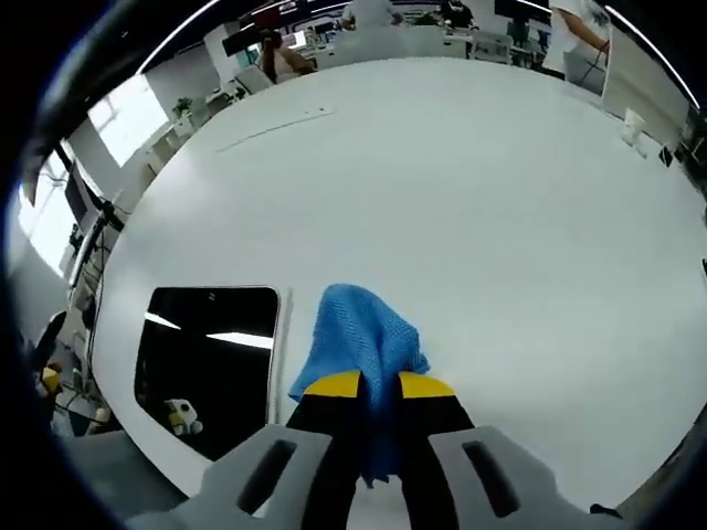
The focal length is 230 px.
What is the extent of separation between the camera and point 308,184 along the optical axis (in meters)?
0.238

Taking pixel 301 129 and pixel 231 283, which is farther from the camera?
pixel 301 129

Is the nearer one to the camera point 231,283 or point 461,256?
point 461,256

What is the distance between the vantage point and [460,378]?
0.402ft

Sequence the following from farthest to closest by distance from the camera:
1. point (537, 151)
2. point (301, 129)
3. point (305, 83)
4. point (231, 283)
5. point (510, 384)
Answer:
point (305, 83) → point (301, 129) → point (537, 151) → point (231, 283) → point (510, 384)

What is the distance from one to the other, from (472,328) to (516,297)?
0.042 m

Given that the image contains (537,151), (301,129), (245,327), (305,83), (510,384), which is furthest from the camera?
(305,83)

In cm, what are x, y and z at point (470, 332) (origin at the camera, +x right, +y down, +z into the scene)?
(6.7, 4.1, 13.5)

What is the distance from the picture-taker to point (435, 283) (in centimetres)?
15.6

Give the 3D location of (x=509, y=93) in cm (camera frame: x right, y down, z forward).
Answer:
(32.6, -39.7, 33.5)

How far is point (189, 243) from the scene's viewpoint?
239 mm

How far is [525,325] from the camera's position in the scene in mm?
128

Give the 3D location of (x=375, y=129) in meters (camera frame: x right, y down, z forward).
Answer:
(0.013, -0.195, 0.284)

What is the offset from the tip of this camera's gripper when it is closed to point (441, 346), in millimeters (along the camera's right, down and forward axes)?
(36, -7, 7)

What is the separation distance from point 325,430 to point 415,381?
0.159ft

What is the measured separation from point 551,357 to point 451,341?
0.256 feet

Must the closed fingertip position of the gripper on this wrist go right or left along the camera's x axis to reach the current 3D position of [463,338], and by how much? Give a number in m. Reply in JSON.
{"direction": "right", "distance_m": 0.051}

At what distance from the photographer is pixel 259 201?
0.243m

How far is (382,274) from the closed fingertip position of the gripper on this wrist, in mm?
65

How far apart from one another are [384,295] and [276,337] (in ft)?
0.272

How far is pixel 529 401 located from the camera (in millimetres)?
103

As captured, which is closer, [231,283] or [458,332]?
[458,332]

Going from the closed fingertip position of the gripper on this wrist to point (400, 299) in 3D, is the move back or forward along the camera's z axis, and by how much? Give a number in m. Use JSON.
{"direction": "forward", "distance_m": 0.027}

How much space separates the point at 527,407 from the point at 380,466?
9.9cm

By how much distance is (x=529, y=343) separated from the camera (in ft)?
0.399

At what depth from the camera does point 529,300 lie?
5.34 inches

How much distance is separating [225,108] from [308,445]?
1183 mm
